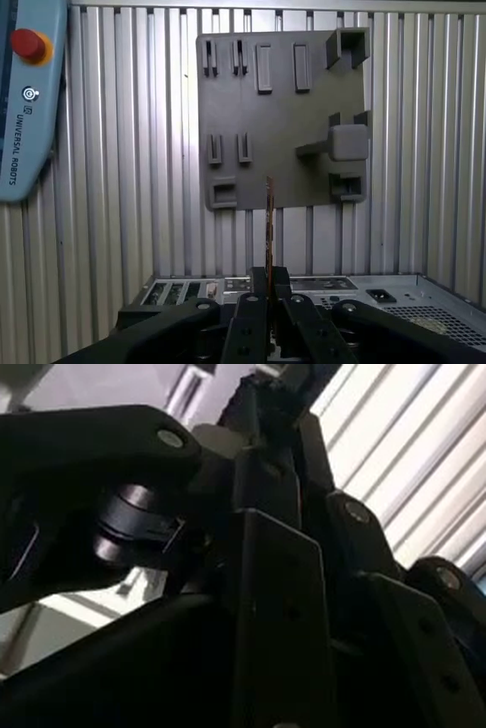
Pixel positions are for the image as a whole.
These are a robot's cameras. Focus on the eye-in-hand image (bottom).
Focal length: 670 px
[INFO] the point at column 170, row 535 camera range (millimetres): 111
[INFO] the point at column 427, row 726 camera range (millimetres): 76
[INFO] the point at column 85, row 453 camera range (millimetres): 95
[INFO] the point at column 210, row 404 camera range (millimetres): 377
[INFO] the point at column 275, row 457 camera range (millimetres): 125
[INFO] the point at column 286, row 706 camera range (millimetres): 70
